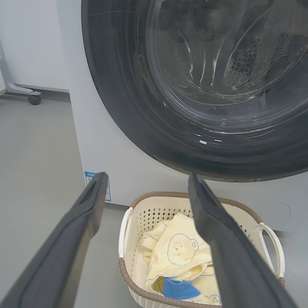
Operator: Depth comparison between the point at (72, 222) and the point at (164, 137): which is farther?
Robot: point at (164, 137)
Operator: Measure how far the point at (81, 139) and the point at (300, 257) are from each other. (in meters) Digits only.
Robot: 0.602
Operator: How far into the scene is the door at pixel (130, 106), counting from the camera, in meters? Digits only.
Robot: 0.372
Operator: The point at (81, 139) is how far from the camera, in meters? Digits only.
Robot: 0.459
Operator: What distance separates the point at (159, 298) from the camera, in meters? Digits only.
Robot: 0.318
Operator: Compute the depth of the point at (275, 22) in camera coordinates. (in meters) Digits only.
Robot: 0.323
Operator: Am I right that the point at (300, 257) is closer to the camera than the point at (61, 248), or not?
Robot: No.
